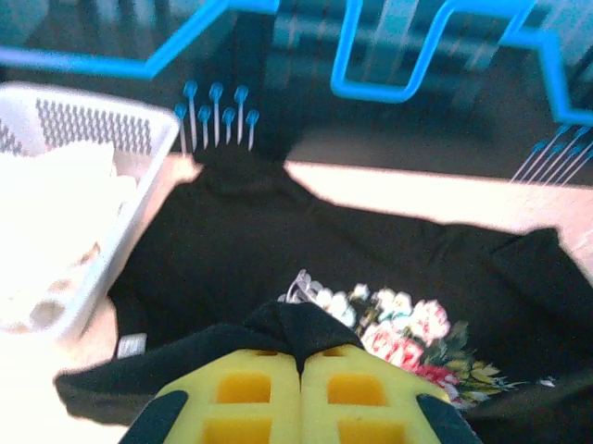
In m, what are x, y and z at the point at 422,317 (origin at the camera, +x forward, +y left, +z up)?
(0.476, -0.166, -0.128)

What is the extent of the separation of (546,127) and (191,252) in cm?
60.2

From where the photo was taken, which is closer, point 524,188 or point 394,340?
point 394,340

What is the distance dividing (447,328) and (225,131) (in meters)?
0.438

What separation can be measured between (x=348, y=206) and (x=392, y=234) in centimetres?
8.1

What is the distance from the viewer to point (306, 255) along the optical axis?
1.683 feet

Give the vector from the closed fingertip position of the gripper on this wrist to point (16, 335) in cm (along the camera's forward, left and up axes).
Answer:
(20.5, 23.6, -6.1)

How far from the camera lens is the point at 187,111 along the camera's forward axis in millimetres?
549

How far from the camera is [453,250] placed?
55.9 cm

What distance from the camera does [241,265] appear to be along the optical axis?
48.7cm

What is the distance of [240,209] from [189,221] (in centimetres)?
7.6

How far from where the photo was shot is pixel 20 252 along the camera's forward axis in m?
0.368

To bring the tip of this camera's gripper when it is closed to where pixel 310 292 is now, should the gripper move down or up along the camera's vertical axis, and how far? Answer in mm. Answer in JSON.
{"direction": "down", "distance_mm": 60}

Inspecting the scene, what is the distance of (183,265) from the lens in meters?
0.472

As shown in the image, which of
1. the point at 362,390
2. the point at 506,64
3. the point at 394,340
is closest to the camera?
the point at 362,390

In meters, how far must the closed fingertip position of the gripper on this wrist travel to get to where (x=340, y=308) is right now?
0.388

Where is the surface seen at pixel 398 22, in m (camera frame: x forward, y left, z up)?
(0.464, -0.133, 0.258)

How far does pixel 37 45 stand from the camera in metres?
0.466

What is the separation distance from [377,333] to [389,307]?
44mm

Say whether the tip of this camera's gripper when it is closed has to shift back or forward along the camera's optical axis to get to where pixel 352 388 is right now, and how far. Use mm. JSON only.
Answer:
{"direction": "back", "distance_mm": 22}

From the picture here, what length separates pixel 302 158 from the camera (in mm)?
628

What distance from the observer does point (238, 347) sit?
0.278ft

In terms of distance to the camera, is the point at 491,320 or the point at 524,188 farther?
the point at 524,188

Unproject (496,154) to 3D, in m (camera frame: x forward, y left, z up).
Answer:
(0.638, -0.356, 0.119)

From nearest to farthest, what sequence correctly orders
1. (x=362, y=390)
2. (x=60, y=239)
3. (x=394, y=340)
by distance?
(x=362, y=390) → (x=60, y=239) → (x=394, y=340)

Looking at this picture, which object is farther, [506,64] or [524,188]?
[524,188]

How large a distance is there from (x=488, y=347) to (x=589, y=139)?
431 millimetres
